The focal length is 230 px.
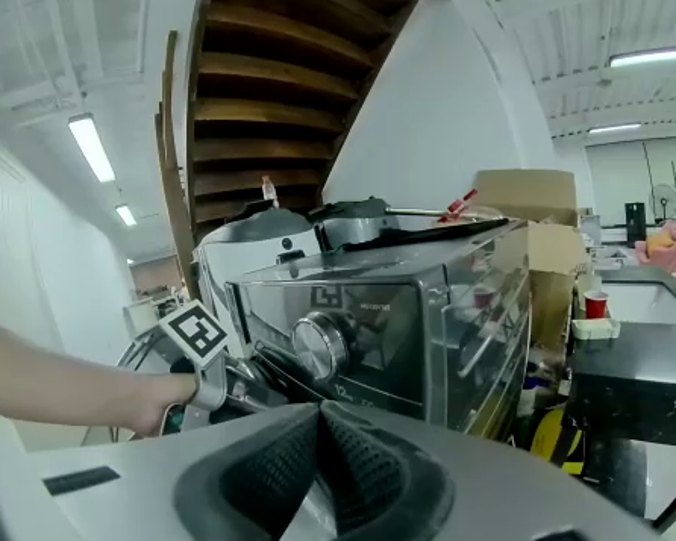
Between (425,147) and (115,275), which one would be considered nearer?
(425,147)

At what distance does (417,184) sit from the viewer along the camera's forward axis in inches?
61.63

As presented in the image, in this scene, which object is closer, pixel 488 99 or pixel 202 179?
pixel 488 99

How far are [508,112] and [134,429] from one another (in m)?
1.843

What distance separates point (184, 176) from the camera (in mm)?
1366

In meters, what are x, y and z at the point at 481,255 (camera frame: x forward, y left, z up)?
(0.201, -0.136, 0.016)

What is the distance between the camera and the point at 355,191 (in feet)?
6.370

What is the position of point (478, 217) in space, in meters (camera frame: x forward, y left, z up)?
(0.843, -0.561, 0.218)

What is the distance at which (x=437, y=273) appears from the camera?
0.148 meters

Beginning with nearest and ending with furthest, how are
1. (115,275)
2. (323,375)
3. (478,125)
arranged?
(323,375) → (478,125) → (115,275)

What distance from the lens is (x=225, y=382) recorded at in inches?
7.91

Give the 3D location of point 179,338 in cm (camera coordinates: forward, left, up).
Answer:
(18.8, 15.4, -6.5)

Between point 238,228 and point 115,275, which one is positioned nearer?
point 238,228

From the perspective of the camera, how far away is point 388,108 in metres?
1.490

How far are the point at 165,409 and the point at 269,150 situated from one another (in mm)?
1777

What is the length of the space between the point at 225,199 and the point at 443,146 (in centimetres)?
169.3

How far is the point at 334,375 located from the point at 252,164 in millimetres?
1828

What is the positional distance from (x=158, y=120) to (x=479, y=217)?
2.368 metres

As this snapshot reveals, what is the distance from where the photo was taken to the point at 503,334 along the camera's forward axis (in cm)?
27.5

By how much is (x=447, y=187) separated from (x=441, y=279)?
5.096ft

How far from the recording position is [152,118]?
1653mm

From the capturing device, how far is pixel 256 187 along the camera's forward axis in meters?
1.740

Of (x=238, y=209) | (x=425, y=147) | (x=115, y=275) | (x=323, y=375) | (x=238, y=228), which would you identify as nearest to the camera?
(x=323, y=375)
